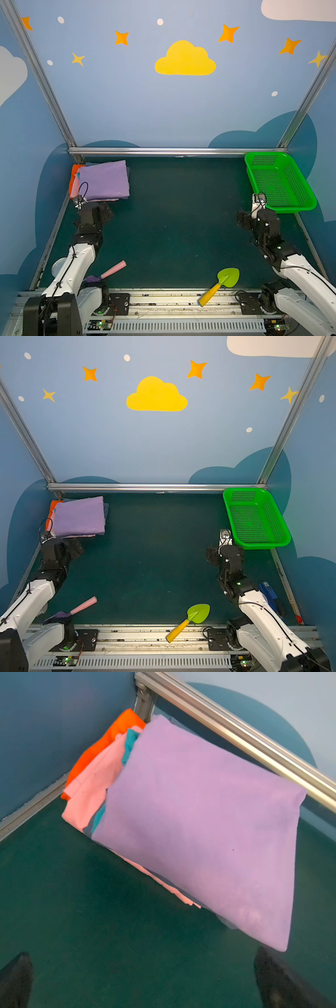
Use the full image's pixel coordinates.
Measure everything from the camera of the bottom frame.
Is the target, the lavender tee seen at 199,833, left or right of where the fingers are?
right
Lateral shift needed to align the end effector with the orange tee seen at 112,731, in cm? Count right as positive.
-4.3
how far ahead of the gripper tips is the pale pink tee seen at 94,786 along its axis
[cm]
20.6
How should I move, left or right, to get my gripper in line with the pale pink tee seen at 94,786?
left
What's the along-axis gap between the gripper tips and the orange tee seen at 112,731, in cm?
28.5
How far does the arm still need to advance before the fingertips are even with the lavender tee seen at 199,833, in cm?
12.2
